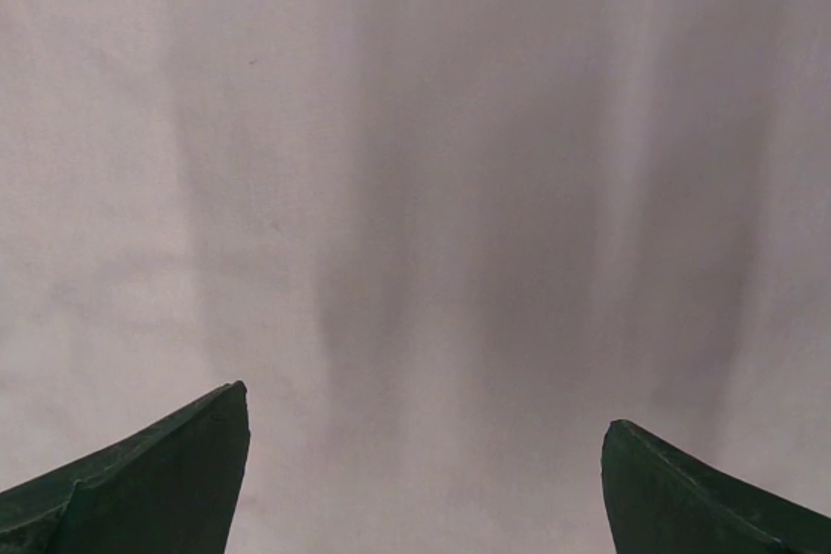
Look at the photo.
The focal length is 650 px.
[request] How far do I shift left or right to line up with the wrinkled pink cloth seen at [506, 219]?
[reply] 2 cm to the right to line up with the wrinkled pink cloth seen at [506, 219].
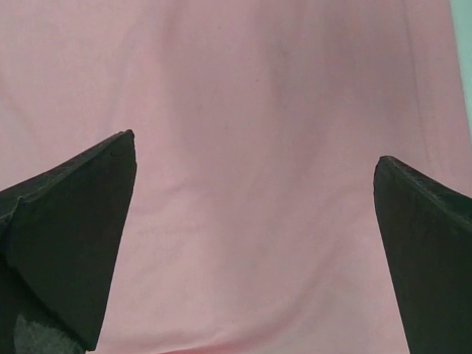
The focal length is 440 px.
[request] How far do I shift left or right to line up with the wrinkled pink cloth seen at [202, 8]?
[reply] 3 cm to the left to line up with the wrinkled pink cloth seen at [202, 8].
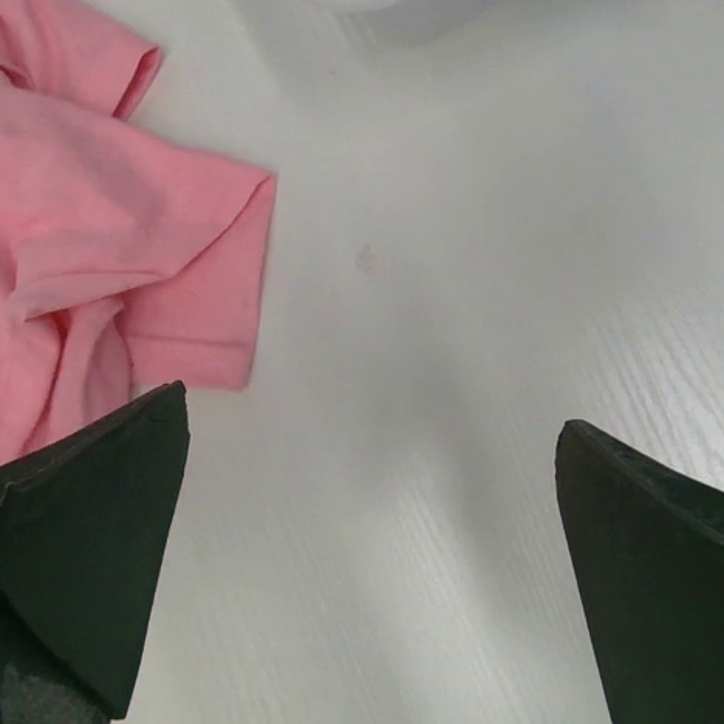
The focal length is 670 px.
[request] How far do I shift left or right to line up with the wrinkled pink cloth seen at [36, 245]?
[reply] 16 cm to the left to line up with the wrinkled pink cloth seen at [36, 245].
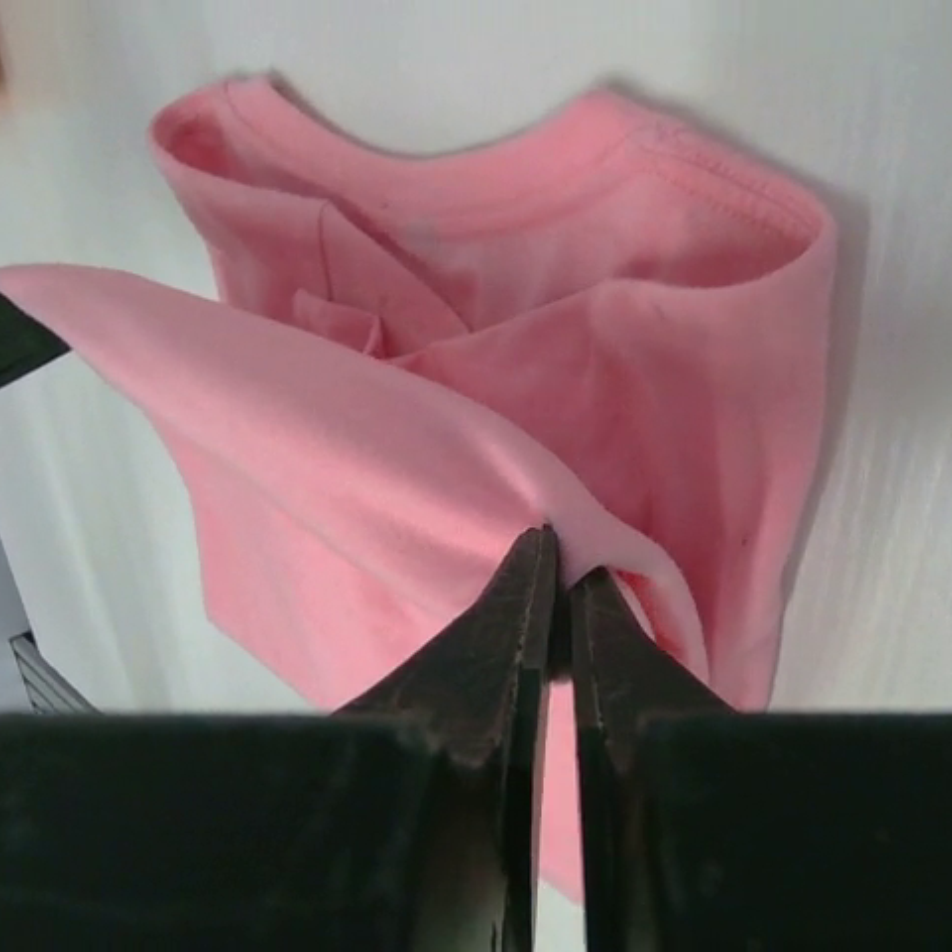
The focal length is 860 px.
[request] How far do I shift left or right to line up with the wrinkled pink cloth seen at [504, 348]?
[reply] 2 cm to the left to line up with the wrinkled pink cloth seen at [504, 348].
